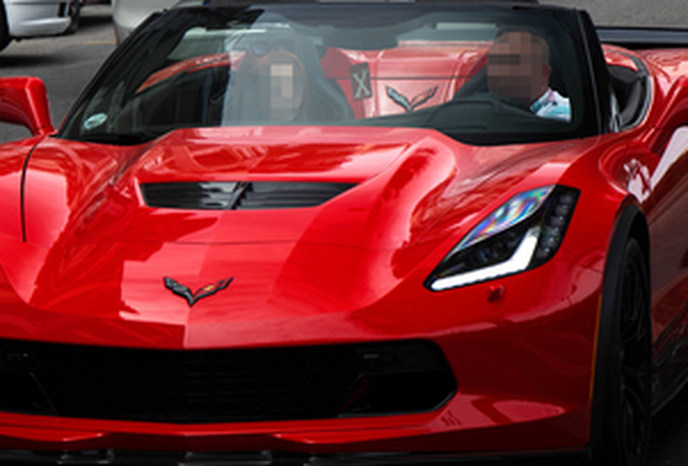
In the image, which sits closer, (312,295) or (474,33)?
(312,295)

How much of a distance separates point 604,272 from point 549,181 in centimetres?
30

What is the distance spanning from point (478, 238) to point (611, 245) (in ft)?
1.10

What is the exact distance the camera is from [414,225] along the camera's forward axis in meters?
5.17

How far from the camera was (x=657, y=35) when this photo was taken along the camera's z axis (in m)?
7.62

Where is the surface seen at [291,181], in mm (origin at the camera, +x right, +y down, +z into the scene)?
(-123, -120, 5341)

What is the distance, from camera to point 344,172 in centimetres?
538

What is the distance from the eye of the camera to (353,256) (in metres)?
5.04

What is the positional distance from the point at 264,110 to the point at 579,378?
52.5 inches

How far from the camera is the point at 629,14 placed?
18.6m

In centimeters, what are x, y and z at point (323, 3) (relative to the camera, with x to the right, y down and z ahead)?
(-6, -64, 640)

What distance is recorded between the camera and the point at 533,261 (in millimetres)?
5079

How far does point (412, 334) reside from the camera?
4.91 metres

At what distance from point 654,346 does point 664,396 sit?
0.57 feet

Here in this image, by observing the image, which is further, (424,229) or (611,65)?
(611,65)

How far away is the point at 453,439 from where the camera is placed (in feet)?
16.4

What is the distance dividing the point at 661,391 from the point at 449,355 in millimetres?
1053

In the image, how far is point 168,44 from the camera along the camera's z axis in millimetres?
6298

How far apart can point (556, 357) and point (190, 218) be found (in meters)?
0.89

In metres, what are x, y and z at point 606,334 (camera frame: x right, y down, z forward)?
(0.59, 0.23, 5.12)

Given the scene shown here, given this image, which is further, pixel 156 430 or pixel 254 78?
pixel 254 78
